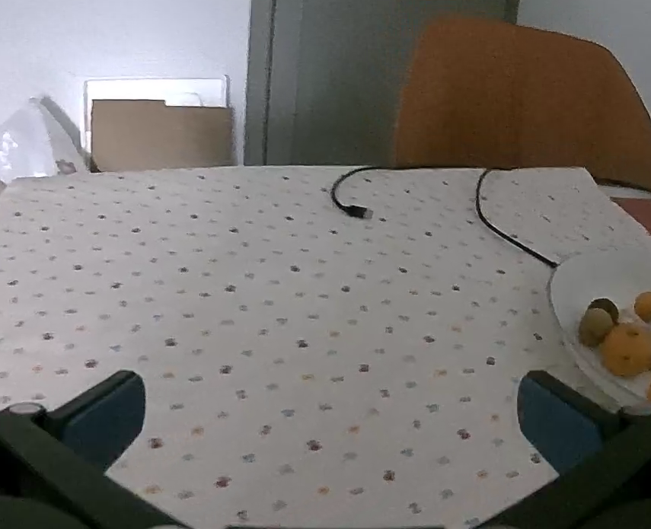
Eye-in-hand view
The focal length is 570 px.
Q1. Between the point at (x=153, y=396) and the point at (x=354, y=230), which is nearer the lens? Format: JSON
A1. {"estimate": "point at (x=153, y=396)"}

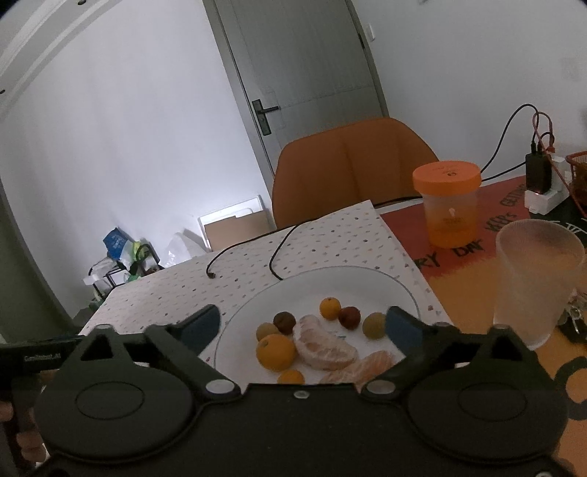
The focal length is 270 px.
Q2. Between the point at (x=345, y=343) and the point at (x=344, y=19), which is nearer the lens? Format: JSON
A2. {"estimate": "point at (x=345, y=343)"}

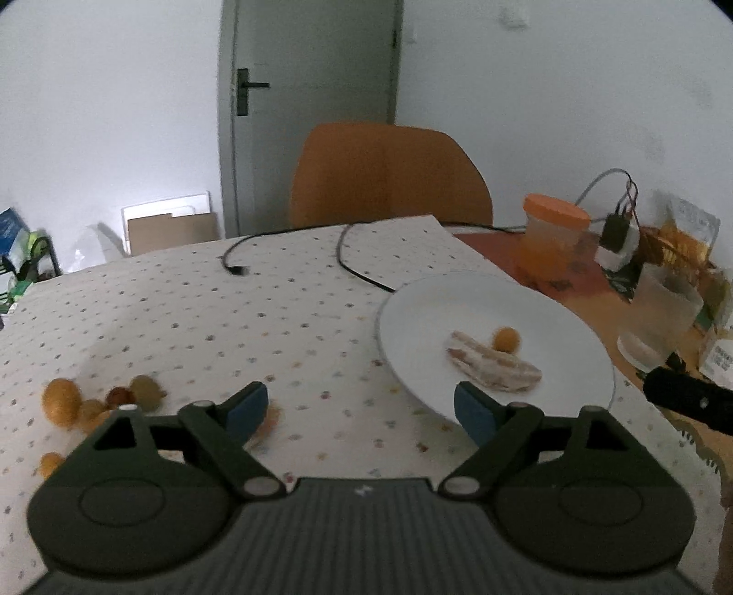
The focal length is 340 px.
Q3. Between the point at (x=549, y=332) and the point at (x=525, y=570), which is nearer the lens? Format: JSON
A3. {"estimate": "point at (x=525, y=570)"}

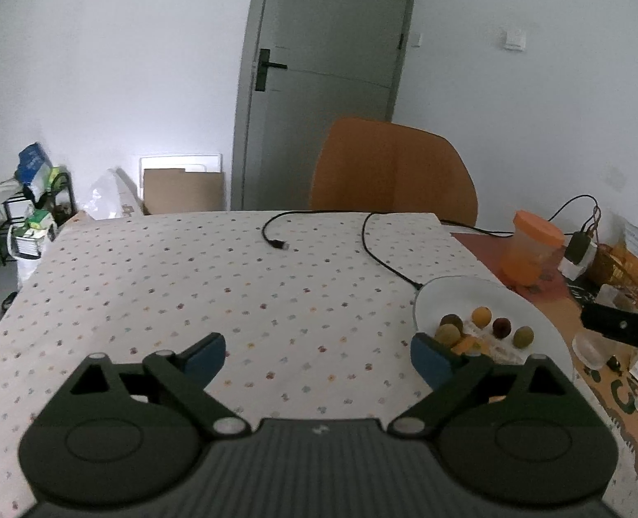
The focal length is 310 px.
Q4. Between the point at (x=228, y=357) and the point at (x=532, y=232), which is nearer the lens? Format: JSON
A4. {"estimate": "point at (x=228, y=357)"}

